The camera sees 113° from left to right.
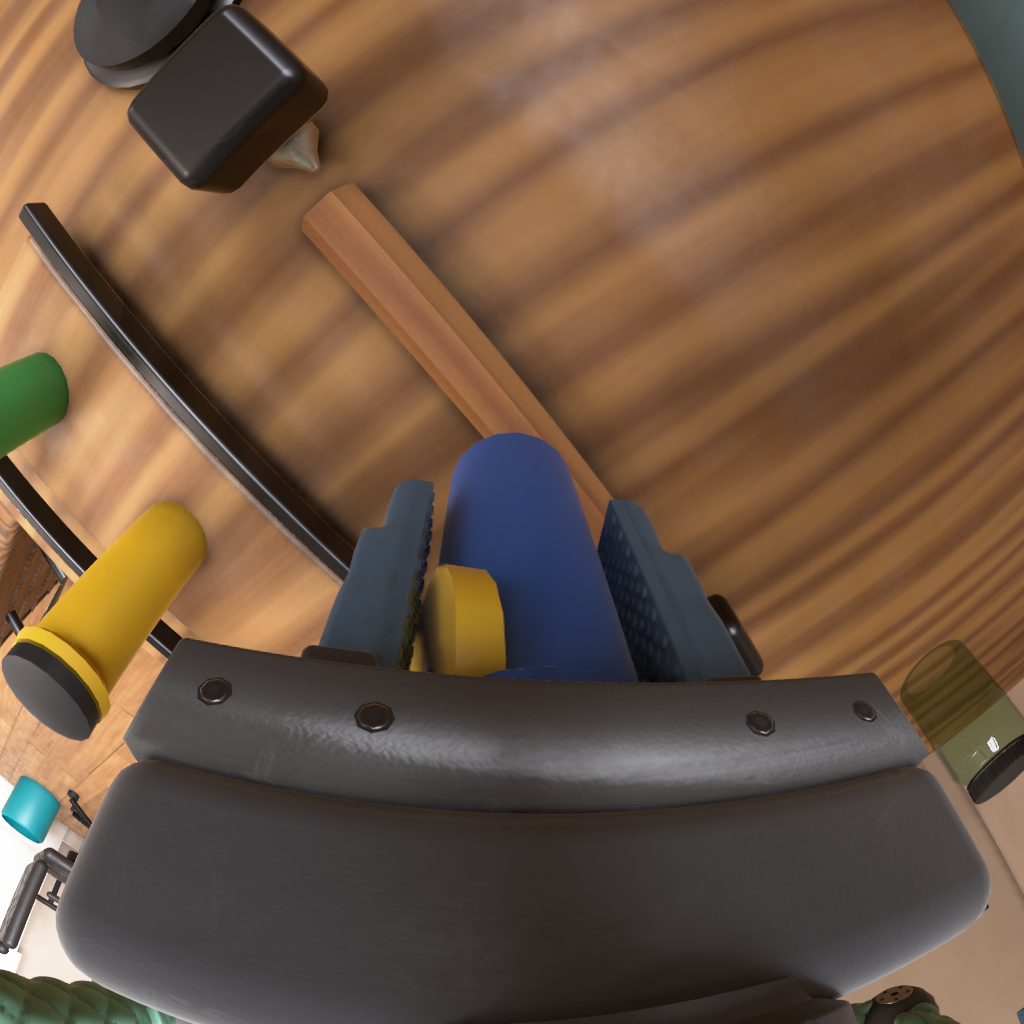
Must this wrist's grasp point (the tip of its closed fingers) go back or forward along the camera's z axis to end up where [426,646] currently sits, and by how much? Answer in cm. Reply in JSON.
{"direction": "back", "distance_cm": 5.0}

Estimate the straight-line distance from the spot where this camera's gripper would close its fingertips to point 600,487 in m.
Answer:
0.122

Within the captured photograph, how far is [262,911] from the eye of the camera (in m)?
0.032

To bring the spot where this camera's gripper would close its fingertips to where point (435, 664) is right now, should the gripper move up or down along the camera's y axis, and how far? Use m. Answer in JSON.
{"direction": "down", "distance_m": 0.025}

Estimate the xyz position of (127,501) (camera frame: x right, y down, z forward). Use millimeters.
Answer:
(-218, -6, 239)

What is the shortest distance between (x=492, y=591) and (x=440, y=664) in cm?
1.6

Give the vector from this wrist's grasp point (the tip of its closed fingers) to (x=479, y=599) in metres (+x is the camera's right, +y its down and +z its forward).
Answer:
(-0.007, 0.012, -0.067)

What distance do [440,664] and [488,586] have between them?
16 mm

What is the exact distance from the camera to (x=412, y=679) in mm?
63

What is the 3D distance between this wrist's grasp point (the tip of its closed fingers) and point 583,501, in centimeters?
10.9

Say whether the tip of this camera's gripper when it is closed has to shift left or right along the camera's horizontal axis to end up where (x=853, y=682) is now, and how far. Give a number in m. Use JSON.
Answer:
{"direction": "right", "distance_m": 0.054}

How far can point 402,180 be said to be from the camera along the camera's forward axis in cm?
20.4

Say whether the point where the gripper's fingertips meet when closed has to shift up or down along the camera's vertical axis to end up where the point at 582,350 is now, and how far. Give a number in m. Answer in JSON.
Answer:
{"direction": "up", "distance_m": 0.082}

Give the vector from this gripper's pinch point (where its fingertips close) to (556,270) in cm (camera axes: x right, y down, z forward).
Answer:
(1.9, -11.7, 7.5)

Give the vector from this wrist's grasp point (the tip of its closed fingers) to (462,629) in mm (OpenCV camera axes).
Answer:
(-10, 16, -73)

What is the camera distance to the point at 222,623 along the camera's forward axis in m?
0.280

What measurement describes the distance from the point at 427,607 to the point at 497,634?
3.2 cm

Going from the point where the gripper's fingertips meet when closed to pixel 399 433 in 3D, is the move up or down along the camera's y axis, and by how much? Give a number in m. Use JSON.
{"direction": "up", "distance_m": 0.043}

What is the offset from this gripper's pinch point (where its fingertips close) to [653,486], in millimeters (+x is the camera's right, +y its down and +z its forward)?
(78, -17, 132)

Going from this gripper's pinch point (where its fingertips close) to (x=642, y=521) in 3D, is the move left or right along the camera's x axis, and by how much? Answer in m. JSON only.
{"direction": "right", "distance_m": 0.034}
